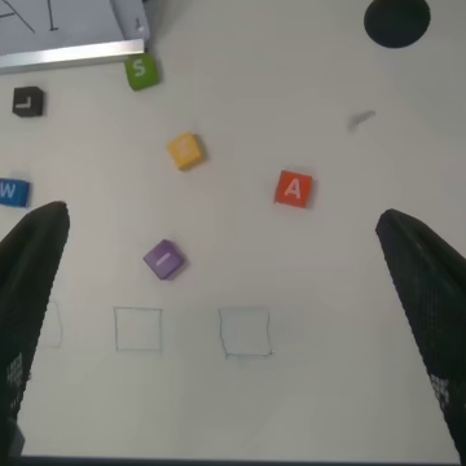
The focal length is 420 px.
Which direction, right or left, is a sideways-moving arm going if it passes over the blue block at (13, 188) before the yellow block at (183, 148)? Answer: right
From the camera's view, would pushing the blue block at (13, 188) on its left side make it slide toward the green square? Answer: yes
